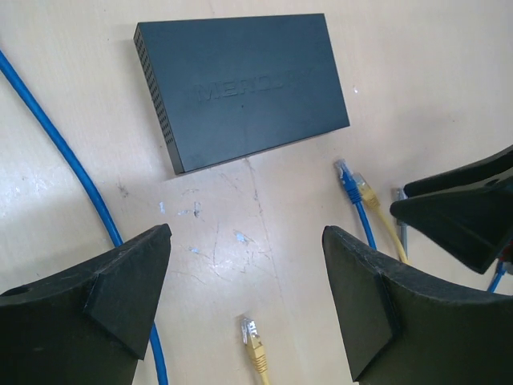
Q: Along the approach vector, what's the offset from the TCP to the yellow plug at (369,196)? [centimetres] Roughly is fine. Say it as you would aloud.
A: Twelve centimetres.
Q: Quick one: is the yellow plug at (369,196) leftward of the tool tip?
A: No.
